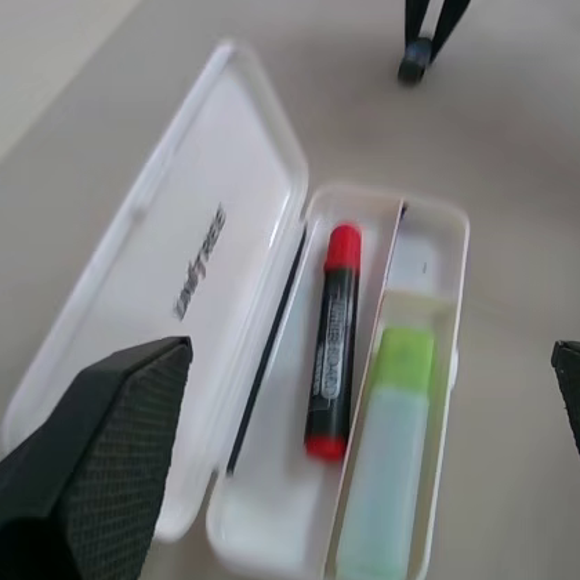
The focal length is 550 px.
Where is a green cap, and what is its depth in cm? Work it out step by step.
Position in the image: (403, 359)
Opposite edges: (378, 356), (431, 362)
Apparent size = sqrt((431 - 378)^2 + (362 - 356)^2) = 53 px
True size ≈ 2.3 cm
Distance from the camera = focal length * true size / apparent size = 550 * 2.3 / 53 = 23.9 cm
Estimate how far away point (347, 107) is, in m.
0.343
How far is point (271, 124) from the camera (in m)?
0.261
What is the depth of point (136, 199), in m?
0.177
